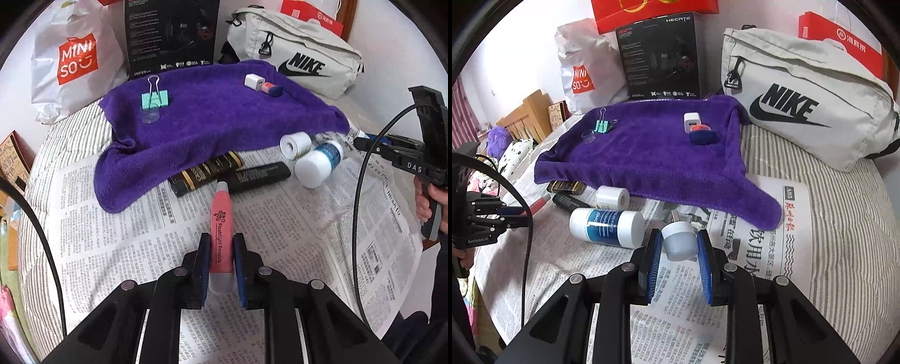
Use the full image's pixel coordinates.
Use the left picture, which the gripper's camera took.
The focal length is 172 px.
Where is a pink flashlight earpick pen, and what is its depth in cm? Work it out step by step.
Location: (222, 232)
Edge pixels: (211, 237), (233, 237)
Size in the image = 233 − 211 = 22 px
Physical size ≈ 1.5 cm
Depth = focal length × physical size / size in the image = 172 × 1.5 / 22 = 11.7 cm
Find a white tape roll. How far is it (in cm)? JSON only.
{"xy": [296, 145], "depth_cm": 17.9}
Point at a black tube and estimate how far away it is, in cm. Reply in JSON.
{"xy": [259, 174], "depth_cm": 16.6}
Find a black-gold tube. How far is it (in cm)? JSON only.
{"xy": [207, 172], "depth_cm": 16.5}
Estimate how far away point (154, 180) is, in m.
0.156
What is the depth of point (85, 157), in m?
0.180
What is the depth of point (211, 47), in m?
0.305
